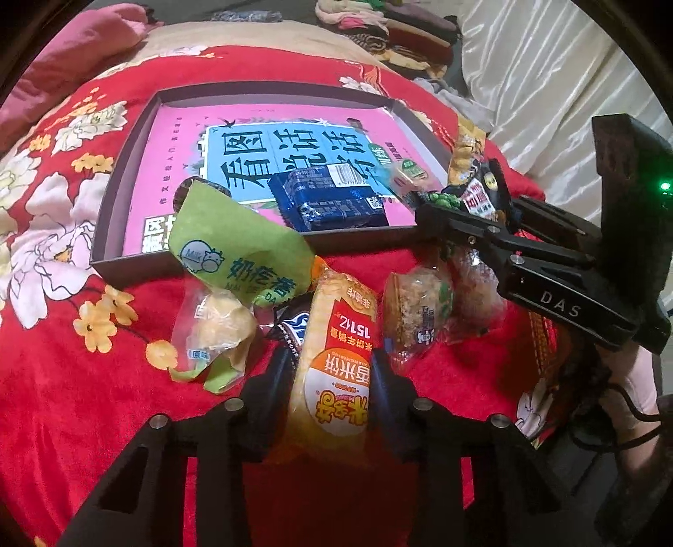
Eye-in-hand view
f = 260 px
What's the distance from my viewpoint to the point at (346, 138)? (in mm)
About 238 mm
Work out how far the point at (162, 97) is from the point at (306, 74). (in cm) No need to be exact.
About 26 cm
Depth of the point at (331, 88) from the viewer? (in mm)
About 248 mm
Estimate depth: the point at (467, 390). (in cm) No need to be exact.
About 15 cm
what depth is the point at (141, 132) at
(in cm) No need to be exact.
About 15 cm
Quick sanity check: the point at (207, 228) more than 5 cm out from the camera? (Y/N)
Y
